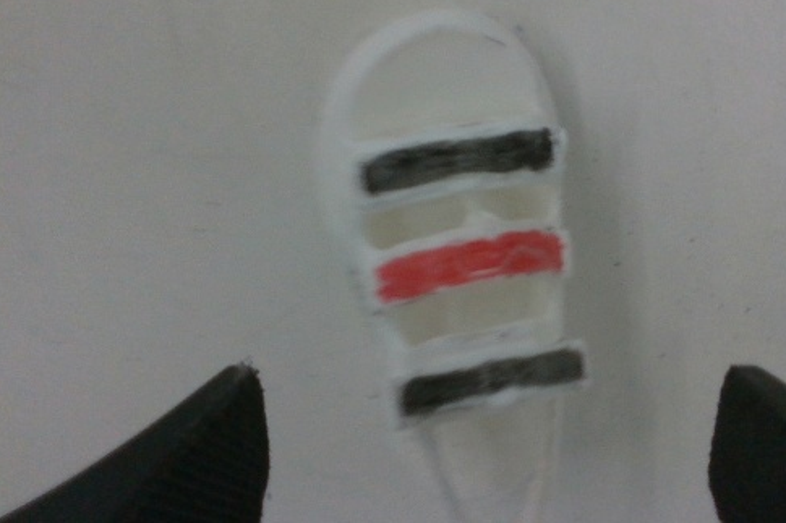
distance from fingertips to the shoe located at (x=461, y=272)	1.4 in
